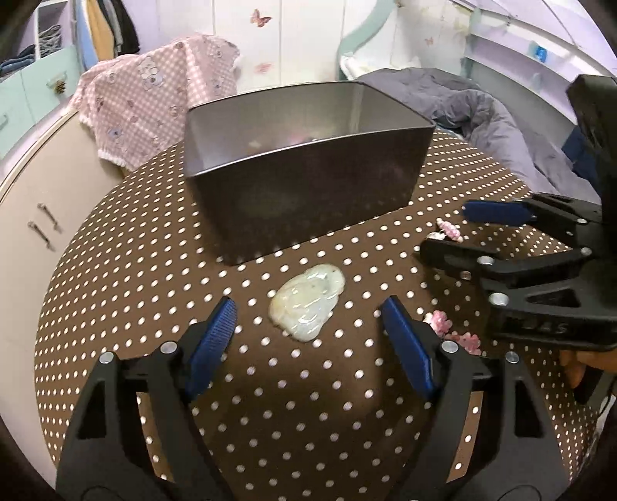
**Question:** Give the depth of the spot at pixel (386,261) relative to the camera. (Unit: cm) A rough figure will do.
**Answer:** ~14 centimeters

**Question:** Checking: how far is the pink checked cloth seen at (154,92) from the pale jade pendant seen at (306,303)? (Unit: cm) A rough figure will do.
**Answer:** ~89 centimeters

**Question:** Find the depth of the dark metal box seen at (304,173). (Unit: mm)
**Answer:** ~108 millimeters

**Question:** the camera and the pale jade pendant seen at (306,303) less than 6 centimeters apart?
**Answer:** no

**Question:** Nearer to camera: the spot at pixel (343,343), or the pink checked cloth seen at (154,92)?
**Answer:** the spot at pixel (343,343)

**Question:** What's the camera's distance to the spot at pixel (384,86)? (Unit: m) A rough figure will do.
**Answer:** ~1.04 meters

